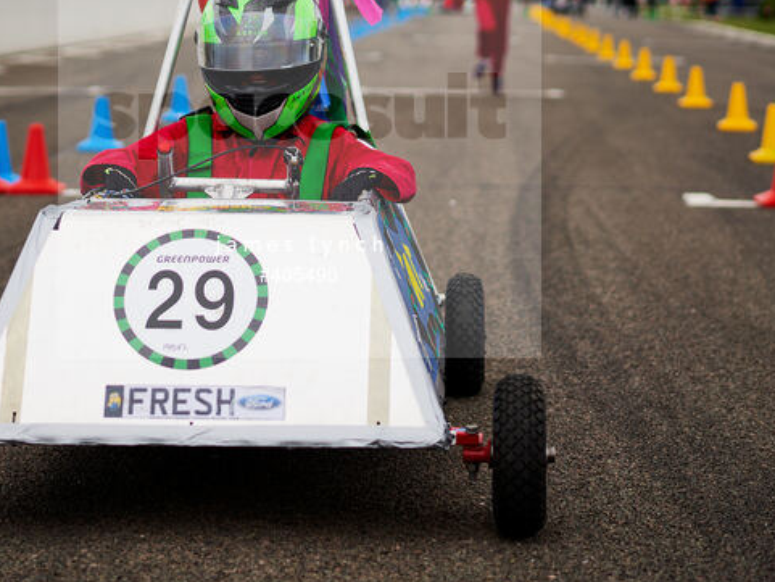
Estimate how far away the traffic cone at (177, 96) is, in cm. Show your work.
Endpoints: (184, 75), (168, 123)
Physical size ≈ 36.4 cm
Apparent size = √((184 − 168)² + (123 − 75)²) = 51 px
Focal length ≈ 1470 px
Distance from the camera = focal length × physical size ÷ apparent size = 1470 × 36.4 ÷ 51 = 1049.2 cm
